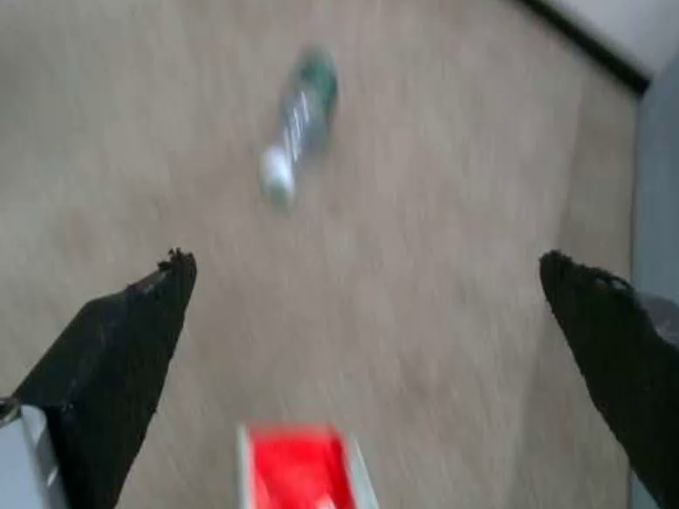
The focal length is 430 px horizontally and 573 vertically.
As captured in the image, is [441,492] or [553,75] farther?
[553,75]

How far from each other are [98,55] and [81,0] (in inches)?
3.35

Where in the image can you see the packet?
(300,485)

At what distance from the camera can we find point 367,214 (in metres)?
0.504

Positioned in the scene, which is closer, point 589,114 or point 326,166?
point 326,166

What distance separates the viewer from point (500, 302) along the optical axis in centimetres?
51.2

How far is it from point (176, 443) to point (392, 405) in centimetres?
18.4

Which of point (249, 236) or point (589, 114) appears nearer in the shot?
point (249, 236)

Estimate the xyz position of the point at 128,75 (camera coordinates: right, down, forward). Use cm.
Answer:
(-23.6, -15.1, 48.0)

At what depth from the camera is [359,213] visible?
501 mm

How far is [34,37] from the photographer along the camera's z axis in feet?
1.498

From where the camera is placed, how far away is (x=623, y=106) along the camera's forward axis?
40.97 inches

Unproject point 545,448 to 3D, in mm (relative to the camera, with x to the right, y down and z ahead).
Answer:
(205, 145, 421)

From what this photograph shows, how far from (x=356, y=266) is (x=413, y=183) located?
0.160 meters

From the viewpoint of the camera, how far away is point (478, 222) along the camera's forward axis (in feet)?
1.894

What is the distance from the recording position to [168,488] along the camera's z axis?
0.287 metres

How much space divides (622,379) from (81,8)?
1.991 feet

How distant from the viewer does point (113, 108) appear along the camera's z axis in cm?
44.6
